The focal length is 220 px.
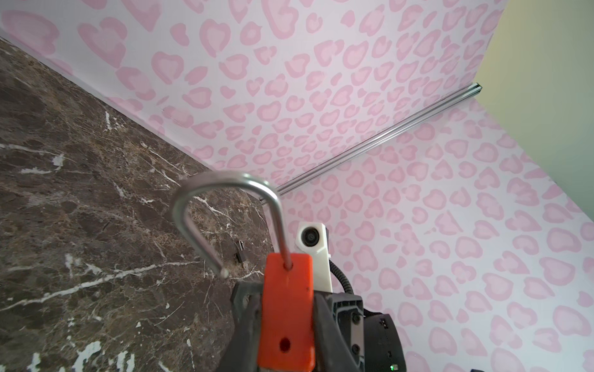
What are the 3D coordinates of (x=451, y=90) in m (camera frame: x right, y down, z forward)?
(0.599, -0.347, 0.876)

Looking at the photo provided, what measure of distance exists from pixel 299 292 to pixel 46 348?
0.299 meters

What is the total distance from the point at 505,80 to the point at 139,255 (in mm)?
1118

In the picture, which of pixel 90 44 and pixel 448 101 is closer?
pixel 90 44

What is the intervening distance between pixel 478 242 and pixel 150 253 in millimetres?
918

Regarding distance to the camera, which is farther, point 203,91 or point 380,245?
point 380,245

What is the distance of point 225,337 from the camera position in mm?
436

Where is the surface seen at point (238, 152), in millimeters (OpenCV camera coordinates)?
(-194, -103, 700)

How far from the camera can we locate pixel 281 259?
93 millimetres

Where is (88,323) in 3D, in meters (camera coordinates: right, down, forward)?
(-0.245, 0.151, 0.242)

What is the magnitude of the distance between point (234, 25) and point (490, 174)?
2.959ft

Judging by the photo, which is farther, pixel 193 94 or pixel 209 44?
pixel 193 94

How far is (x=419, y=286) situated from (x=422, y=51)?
0.688 metres

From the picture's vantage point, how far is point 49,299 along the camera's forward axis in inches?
8.63

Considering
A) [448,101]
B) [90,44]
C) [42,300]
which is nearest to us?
[42,300]

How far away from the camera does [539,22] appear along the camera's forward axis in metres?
0.621

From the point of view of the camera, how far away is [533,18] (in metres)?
0.627

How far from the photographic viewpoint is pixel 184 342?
34.8 cm

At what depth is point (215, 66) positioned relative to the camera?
45.7cm

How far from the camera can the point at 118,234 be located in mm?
317

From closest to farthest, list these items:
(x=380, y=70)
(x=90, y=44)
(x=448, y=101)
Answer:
(x=90, y=44)
(x=380, y=70)
(x=448, y=101)

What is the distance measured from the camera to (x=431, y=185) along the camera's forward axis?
829mm

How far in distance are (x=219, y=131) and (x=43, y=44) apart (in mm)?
345
